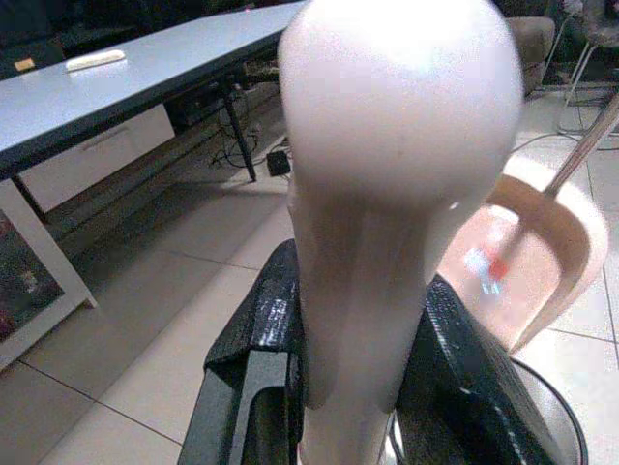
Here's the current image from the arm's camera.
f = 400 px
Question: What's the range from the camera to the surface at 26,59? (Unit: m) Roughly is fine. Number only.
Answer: 1.04

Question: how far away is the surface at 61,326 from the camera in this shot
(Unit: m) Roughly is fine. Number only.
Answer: 1.16

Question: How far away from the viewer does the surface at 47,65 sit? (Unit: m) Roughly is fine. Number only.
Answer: 1.08

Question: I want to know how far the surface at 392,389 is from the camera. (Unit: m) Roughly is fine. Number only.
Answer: 0.07

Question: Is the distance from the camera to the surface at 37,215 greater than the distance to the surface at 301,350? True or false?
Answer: true

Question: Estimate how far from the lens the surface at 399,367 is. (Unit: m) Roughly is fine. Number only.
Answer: 0.07

